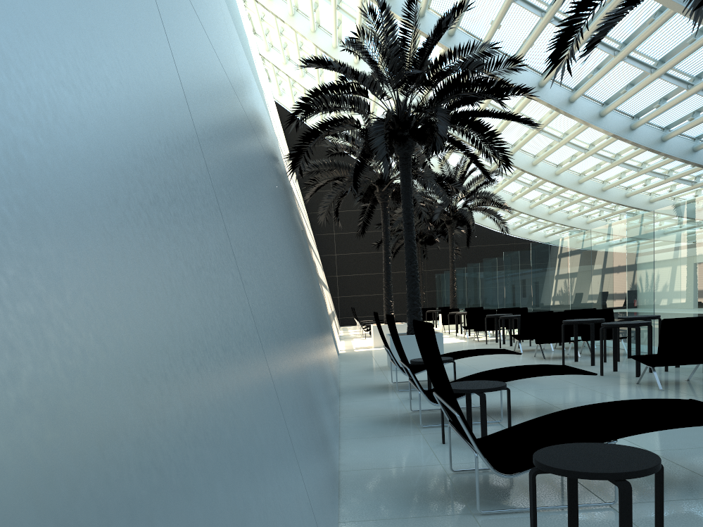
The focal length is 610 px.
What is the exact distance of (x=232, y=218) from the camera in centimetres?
295

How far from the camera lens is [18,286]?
753 mm

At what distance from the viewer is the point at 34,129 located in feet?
3.21

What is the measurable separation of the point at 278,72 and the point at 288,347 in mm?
32653

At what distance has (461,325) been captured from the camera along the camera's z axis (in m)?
21.6

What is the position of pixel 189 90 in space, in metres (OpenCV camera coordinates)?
(-0.70, -0.74, 2.85)

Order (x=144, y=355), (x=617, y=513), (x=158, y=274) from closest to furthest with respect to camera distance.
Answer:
(x=144, y=355), (x=158, y=274), (x=617, y=513)

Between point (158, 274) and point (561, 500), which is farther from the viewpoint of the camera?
point (561, 500)

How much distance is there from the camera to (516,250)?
37.0 m

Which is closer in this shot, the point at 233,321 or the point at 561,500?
the point at 233,321

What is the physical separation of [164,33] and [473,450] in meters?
2.61

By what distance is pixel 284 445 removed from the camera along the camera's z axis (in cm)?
236

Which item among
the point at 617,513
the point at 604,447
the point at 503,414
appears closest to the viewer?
the point at 604,447

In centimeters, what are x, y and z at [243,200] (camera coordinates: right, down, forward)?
(-63, -36, 370)

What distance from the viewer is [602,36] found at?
8.59 m

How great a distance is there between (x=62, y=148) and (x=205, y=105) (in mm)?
2273

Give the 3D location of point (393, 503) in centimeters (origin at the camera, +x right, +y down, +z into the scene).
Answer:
(27, 152, 373)

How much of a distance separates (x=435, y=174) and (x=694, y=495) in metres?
15.4

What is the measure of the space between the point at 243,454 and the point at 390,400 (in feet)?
21.1

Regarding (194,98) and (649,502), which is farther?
(649,502)

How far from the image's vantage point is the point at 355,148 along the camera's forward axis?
60.9 ft

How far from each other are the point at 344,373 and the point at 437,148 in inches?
168

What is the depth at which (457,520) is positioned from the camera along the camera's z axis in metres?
3.36
